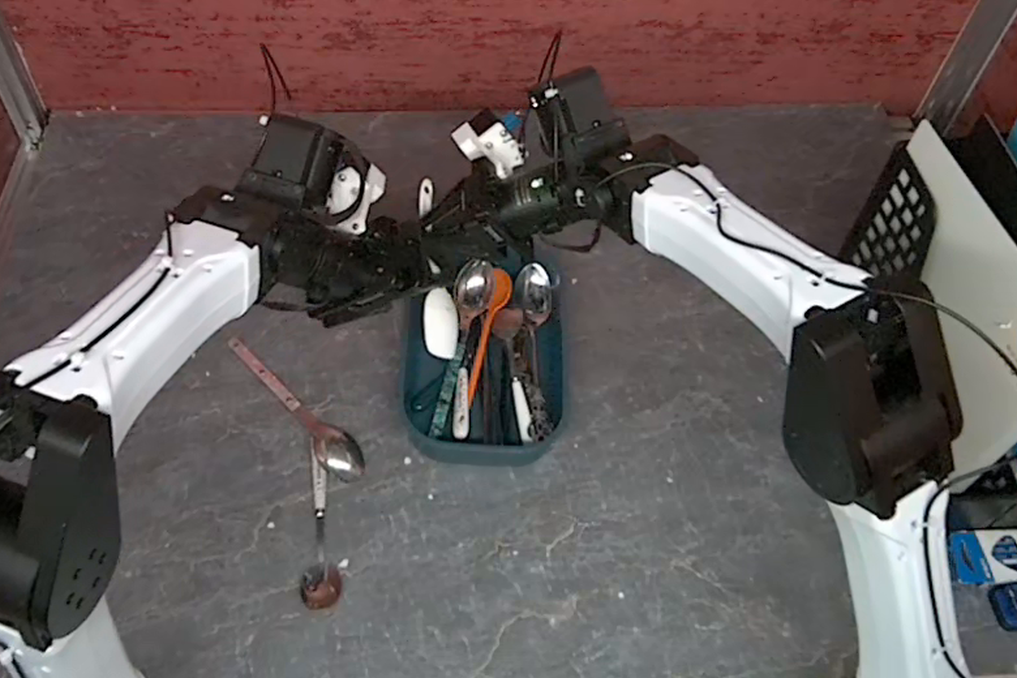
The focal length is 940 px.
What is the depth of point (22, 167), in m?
1.23
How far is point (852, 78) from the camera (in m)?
1.23
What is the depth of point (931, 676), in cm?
63.2
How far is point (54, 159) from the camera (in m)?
1.19
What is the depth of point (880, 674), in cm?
65.2
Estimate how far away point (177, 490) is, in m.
0.91
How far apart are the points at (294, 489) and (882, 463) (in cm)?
54.7
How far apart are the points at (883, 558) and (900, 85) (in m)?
0.80
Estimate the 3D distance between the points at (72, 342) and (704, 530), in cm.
63.3
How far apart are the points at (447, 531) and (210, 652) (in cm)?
23.3
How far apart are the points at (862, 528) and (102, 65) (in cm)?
100.6
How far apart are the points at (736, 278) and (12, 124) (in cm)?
98.0
